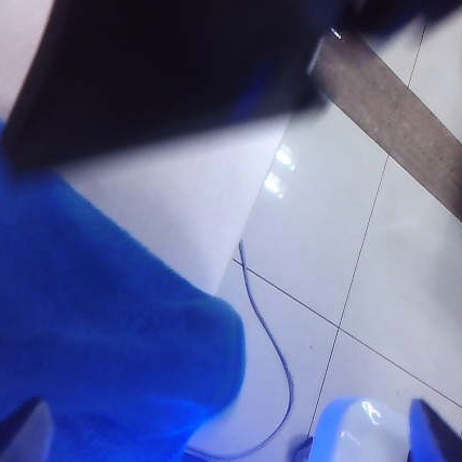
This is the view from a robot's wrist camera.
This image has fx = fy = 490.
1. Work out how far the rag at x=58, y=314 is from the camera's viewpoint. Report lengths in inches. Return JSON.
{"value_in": 7}
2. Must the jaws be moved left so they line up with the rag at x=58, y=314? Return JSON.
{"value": true}
